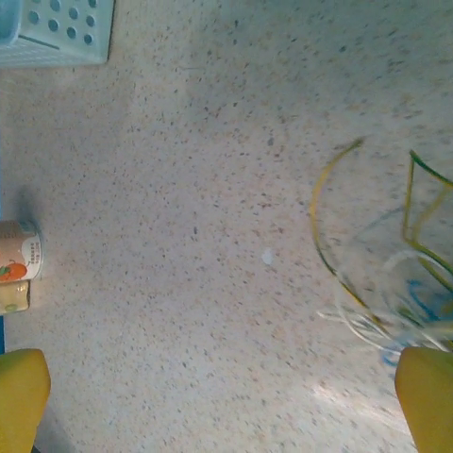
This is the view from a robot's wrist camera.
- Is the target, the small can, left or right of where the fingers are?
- left
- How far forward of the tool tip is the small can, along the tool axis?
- 11.1 in
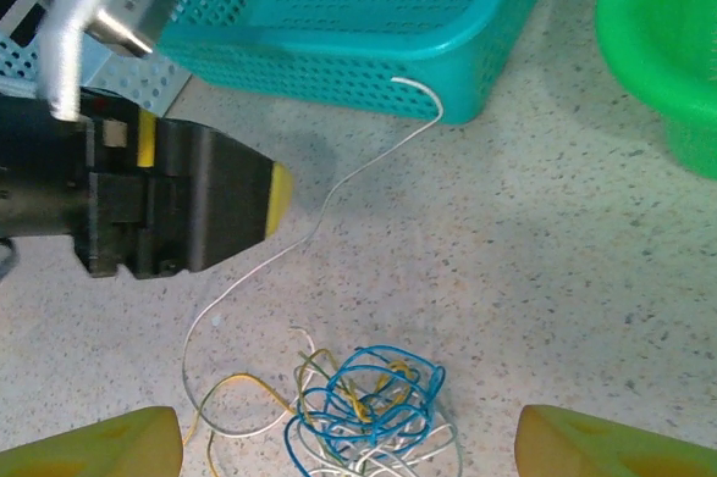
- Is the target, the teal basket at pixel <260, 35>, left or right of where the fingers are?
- left
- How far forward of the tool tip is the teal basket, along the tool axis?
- 9.4 in
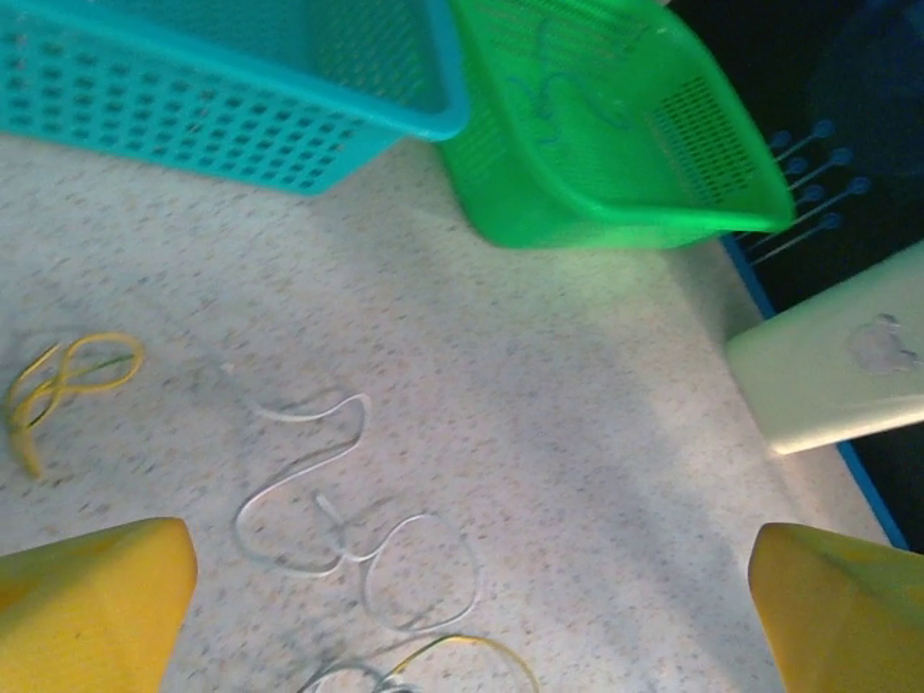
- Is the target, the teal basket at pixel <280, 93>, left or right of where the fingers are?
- left
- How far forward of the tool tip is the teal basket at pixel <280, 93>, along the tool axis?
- 6.7 in
